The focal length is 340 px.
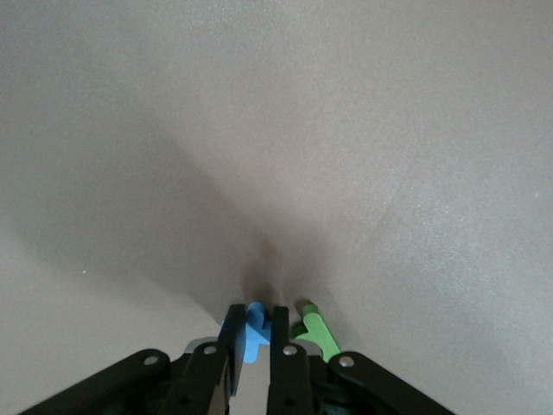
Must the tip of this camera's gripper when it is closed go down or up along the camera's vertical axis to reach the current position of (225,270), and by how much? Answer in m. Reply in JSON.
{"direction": "up", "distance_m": 0.034}

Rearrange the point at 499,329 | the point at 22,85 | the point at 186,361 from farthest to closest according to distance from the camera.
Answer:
the point at 499,329 → the point at 22,85 → the point at 186,361

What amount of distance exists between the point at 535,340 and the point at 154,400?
17.4cm

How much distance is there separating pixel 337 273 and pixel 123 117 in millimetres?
118

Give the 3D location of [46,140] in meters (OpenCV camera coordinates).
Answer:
(-0.102, -0.031, 0.145)

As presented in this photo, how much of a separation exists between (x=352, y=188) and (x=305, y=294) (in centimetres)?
5.5

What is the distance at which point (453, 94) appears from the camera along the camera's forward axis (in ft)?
0.44

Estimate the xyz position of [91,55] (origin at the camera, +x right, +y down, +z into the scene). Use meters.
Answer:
(-0.077, -0.064, 0.136)

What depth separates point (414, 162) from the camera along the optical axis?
143 mm

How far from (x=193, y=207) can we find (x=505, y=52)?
14.2 centimetres

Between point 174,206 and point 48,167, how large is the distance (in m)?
0.06

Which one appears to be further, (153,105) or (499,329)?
(499,329)

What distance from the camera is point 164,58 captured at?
13.5 centimetres

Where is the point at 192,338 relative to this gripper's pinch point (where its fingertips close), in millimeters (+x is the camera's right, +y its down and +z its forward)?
(-34, 2, 4)

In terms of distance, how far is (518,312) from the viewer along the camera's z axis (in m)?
0.16

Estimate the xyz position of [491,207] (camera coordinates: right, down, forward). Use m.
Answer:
(0.093, -0.002, 0.146)

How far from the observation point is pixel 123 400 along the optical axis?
0.10m

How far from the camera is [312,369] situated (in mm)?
115

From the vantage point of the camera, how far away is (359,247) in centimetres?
15.3

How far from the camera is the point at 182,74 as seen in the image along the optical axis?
0.14 meters

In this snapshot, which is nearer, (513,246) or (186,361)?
(186,361)

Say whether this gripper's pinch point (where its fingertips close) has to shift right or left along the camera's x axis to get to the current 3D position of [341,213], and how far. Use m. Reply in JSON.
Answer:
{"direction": "right", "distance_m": 0.038}

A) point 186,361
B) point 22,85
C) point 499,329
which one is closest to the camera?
point 186,361

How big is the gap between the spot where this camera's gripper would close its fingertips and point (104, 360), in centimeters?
8.3

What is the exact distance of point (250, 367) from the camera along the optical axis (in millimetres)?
171

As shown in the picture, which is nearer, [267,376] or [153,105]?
[153,105]
